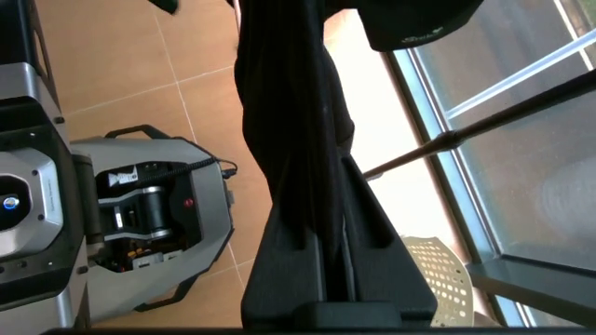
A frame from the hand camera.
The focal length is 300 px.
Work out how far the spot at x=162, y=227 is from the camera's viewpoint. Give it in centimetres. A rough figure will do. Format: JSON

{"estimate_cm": 99}

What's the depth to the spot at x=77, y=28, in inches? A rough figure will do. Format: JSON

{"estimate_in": 49}

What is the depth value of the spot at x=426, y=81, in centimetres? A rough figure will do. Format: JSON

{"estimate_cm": 132}

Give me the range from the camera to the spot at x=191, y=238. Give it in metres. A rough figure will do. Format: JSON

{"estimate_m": 0.98}

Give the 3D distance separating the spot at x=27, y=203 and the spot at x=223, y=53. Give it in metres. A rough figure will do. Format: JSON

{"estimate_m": 1.05}

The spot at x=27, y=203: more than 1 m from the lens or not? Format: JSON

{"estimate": false}

